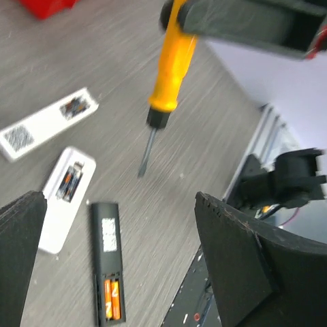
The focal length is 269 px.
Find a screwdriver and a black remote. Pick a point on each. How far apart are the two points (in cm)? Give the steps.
Screwdriver: pixel (170, 64), depth ≈ 15.3 cm
Black remote: pixel (106, 262), depth ≈ 33.5 cm
Difference across the image ≈ 18.6 cm
Depth difference = 33.5 - 15.3 = 18.2 cm
Distance = sqrt(difference across the image^2 + depth difference^2) = sqrt(18.6^2 + 18.2^2) = 26.0 cm
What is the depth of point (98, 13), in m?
0.482
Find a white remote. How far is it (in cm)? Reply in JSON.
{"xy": [65, 199], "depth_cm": 32.5}
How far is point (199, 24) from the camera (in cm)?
13.4
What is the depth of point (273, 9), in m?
0.144
